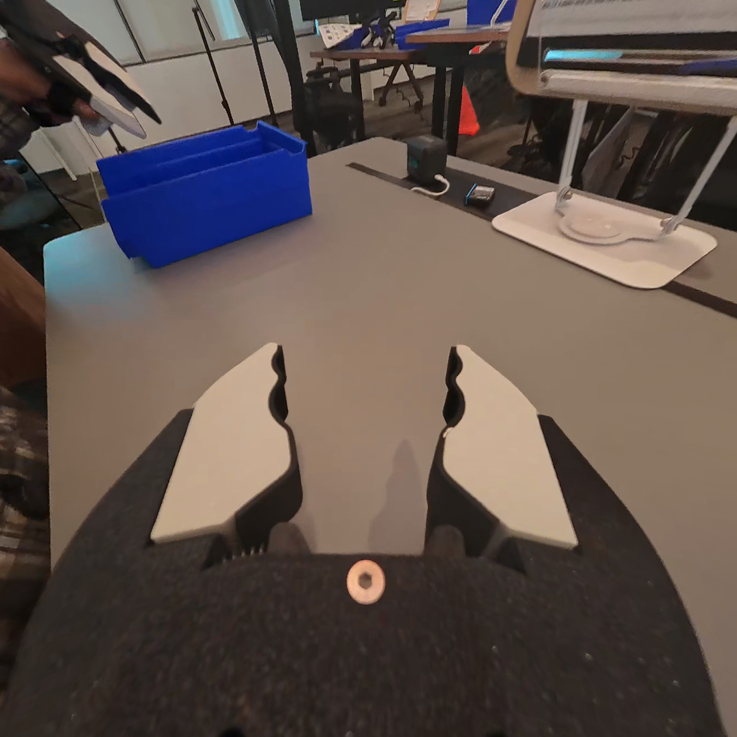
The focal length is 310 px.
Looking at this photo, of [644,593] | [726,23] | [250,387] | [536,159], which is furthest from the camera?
[536,159]

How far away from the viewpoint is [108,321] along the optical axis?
1.259ft

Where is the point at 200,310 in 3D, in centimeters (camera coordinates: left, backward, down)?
(20.7, -38.1, -7.1)

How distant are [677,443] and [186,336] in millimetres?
460

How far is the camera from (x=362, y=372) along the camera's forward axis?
296 mm

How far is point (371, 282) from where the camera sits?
0.389m

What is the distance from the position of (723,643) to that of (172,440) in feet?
0.899

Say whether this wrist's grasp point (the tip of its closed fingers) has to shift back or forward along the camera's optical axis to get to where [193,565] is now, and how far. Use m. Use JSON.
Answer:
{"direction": "back", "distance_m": 0.089}

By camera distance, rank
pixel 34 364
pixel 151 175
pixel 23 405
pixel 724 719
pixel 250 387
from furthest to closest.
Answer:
pixel 34 364 > pixel 151 175 > pixel 23 405 > pixel 724 719 > pixel 250 387

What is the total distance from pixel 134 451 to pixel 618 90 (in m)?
0.546

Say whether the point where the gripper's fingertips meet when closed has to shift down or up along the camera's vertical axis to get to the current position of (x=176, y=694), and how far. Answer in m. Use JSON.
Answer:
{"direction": "down", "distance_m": 0.050}

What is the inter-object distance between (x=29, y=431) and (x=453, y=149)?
276.7 cm

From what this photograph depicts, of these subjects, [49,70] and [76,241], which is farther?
[76,241]

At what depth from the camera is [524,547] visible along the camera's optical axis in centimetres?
5.8

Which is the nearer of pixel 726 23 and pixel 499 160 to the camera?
pixel 726 23

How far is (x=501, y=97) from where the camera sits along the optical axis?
90.28 inches

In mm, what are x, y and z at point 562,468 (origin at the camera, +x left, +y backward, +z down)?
(-46, -73, 24)

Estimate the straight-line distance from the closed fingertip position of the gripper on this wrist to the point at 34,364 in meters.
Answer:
0.885

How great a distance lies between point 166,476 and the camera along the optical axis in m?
0.069

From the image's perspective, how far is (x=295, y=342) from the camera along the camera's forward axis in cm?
33.0

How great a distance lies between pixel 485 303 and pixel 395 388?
153 mm

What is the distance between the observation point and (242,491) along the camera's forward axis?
0.067 m

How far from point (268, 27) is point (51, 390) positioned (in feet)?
6.460

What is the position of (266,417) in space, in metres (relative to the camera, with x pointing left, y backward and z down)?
(0.028, -0.086, 0.014)

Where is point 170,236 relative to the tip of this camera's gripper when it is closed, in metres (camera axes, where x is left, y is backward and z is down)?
(0.279, -0.293, -0.177)

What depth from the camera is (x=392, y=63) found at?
2.950 m

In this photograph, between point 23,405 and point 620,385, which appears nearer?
point 620,385
